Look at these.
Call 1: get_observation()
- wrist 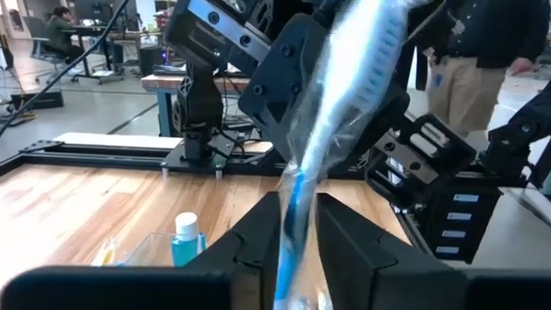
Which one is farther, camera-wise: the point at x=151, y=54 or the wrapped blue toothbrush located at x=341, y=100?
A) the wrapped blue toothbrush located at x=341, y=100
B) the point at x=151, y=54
B)

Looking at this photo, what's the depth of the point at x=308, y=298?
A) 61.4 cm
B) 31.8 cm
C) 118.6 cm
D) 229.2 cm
B)

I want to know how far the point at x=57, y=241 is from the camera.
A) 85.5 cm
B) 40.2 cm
B)

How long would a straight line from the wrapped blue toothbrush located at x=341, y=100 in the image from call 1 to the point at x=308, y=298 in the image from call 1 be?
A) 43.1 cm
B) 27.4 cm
B)

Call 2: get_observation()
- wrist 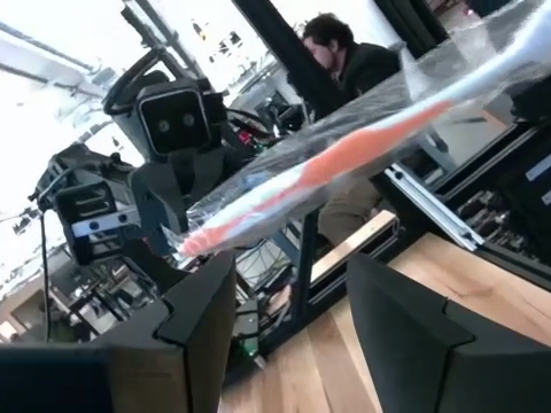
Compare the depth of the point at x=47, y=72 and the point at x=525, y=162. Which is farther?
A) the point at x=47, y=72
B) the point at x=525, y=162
A)

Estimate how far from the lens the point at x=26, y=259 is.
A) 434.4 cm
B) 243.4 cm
A)

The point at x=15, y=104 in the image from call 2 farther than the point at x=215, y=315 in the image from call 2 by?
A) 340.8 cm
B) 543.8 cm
A)

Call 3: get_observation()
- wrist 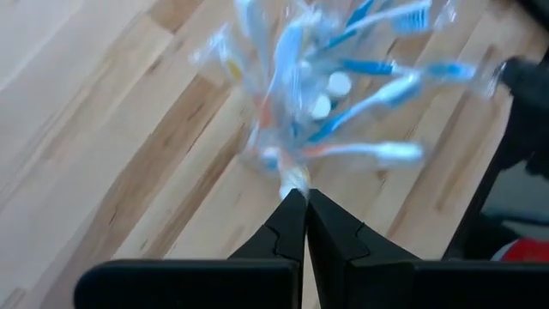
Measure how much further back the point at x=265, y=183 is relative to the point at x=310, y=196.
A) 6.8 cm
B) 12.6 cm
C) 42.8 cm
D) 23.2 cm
D)

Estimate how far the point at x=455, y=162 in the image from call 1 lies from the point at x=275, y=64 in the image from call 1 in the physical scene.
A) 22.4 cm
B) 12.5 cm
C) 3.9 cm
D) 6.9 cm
B)

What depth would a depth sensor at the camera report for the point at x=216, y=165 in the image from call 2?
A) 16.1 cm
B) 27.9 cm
B)

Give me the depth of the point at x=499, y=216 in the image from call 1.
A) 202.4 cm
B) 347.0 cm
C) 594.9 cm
A)

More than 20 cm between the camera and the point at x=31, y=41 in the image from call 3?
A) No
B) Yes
B)

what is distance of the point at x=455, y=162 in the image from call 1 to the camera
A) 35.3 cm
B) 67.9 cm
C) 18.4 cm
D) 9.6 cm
C)

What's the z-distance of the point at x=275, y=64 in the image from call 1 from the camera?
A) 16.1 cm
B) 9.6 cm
A)

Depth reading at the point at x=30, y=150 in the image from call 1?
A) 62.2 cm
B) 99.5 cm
A)

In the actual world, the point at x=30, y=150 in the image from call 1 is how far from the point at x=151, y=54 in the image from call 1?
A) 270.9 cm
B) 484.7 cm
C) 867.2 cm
B)

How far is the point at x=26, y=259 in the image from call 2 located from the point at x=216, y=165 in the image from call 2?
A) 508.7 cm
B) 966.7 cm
A)

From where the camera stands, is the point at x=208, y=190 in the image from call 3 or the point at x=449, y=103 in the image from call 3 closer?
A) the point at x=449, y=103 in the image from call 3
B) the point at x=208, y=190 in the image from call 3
B)

